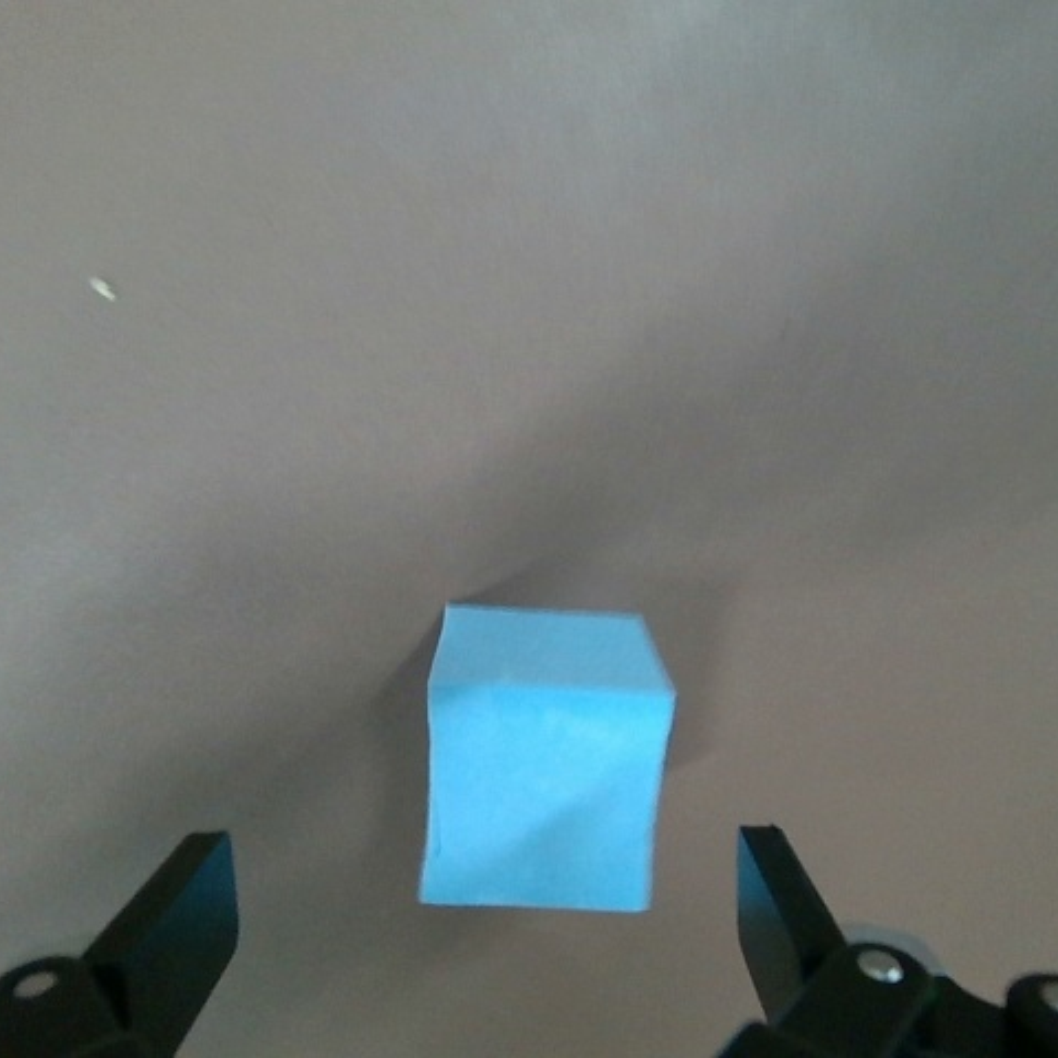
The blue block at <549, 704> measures 2.0 inches across.
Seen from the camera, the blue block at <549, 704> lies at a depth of 7.4 inches.
